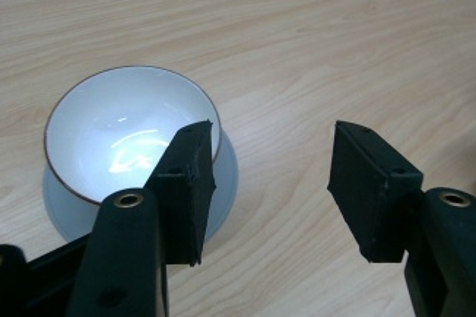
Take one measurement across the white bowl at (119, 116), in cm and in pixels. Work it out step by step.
True size ≈ 11.2 cm
Edge pixels: (48, 159), (205, 95)
Size in the image = √((205 − 48)² + (159 − 95)²) = 170 px
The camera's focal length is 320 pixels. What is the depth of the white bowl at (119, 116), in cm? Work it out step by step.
Depth = focal length × true size / size in the image = 320 × 11.2 / 170 = 21.1 cm
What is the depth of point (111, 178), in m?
0.21
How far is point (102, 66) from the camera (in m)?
0.32
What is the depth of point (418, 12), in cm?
45.7
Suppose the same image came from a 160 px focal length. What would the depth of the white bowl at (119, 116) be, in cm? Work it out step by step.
Depth = focal length × true size / size in the image = 160 × 11.2 / 170 = 10.5 cm
